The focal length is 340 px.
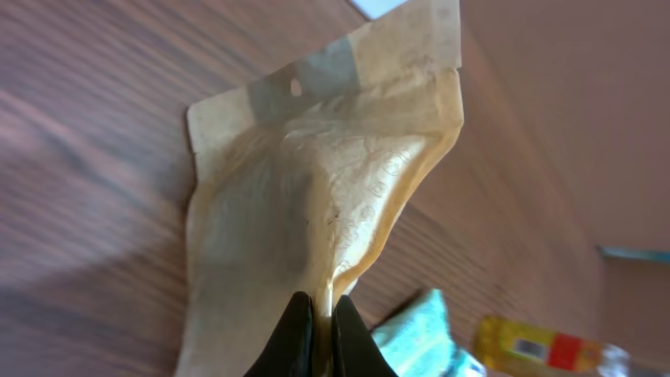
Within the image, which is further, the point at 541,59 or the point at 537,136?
the point at 537,136

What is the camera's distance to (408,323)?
0.932 ft

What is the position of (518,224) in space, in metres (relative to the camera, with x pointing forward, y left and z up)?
(0.461, -0.255, -0.051)

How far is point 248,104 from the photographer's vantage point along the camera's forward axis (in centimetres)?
19.4

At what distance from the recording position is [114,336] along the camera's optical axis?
17.3cm

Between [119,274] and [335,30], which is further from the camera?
[335,30]

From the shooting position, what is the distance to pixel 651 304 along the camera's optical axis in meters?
0.66

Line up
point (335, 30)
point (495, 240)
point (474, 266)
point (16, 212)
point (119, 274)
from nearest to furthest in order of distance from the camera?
point (16, 212), point (119, 274), point (335, 30), point (474, 266), point (495, 240)

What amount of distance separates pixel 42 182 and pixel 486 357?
421 millimetres

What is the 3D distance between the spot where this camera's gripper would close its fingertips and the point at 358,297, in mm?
190

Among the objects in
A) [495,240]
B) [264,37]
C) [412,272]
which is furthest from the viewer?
[495,240]

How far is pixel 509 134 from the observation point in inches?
18.10

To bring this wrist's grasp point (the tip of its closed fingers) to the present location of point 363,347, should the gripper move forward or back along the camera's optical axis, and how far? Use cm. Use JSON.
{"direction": "back", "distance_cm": 3.0}

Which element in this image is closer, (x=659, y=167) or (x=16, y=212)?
(x=16, y=212)

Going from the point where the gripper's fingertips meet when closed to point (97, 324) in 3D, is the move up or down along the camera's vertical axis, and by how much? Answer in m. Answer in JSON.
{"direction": "down", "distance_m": 0.034}

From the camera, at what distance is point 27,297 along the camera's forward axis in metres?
0.15

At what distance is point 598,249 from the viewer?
0.67m

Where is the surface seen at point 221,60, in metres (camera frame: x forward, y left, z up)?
(0.217, 0.071, 0.081)

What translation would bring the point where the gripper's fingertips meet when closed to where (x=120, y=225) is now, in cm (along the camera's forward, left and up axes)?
(8.3, 11.1, 1.4)

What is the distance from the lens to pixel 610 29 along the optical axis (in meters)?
0.38

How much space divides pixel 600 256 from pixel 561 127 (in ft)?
1.13

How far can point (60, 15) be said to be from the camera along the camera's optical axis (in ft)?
0.55

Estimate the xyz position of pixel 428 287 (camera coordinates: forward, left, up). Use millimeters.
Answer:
(333, -95, -99)

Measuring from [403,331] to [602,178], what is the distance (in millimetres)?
508

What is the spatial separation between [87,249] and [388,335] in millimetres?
219

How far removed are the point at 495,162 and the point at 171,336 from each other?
402mm

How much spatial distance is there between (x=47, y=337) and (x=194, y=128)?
0.409 feet
